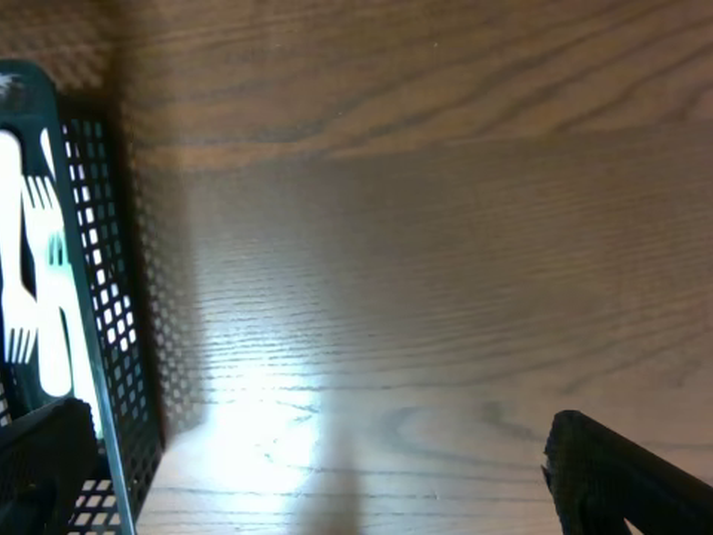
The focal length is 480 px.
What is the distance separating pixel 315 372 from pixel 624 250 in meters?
0.222

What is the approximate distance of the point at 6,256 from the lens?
1.022ft

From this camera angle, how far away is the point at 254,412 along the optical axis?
0.353 meters

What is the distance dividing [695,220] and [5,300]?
467mm

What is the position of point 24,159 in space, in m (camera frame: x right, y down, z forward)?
(-0.219, -0.071, 0.299)

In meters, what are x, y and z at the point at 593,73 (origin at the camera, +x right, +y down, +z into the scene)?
(0.143, -0.118, 0.302)

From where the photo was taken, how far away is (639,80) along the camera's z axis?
0.997 feet

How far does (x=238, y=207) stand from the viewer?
31.8cm

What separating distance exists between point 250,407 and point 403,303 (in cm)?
13.7

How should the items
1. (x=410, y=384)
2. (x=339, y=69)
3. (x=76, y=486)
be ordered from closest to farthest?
(x=76, y=486) → (x=339, y=69) → (x=410, y=384)

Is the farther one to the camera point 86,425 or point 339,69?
point 339,69

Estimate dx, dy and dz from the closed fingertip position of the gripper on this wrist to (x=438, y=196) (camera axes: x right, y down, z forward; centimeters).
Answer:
(6.1, -8.0, 22.4)

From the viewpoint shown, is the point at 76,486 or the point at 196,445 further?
the point at 196,445

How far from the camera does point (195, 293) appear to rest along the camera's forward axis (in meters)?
0.331

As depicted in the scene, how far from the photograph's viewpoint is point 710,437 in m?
0.362

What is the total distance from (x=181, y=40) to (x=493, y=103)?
19.9cm

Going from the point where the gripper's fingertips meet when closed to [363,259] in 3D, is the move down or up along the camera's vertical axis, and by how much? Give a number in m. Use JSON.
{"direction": "up", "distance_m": 0.040}

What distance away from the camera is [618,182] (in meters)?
0.318

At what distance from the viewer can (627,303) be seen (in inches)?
13.27

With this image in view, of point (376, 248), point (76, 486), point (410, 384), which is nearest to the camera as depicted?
point (76, 486)

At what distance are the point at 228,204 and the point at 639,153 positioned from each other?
0.865ft

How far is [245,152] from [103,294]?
0.125m

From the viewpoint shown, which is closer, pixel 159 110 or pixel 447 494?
pixel 159 110

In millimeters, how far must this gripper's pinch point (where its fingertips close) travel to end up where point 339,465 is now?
294

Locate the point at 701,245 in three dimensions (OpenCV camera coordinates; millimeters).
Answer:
(222, -14, 329)

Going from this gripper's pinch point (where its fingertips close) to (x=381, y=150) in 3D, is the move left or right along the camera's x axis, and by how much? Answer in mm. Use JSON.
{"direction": "right", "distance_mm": 23}

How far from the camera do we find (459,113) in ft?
1.005
